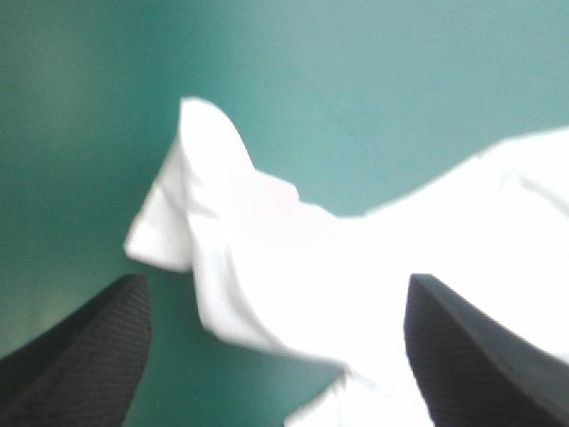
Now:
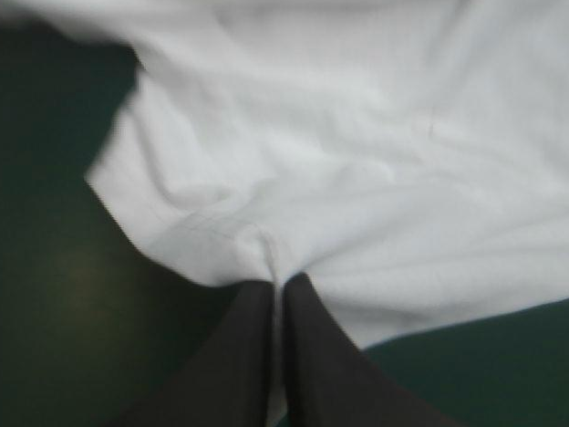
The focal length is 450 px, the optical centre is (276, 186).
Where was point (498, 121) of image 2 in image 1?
out of view
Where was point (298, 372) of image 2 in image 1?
on the gripper
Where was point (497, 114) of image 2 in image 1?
out of view
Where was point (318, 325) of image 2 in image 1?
on the gripper
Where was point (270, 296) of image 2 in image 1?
on the gripper
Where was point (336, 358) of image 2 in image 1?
on the gripper
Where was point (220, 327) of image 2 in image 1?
on the gripper
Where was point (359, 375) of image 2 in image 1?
on the gripper
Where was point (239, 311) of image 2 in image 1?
on the gripper
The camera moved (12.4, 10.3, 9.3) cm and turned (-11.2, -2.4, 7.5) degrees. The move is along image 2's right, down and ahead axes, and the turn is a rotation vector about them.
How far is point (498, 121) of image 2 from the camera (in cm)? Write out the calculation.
Same point in image 1: out of view, so can't triangulate
Estimated depth ~ 20.2 cm
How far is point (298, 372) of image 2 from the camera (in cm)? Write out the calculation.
Same point in image 1: it moves with the camera, so can't triangulate
Estimated depth ~ 7.6 cm
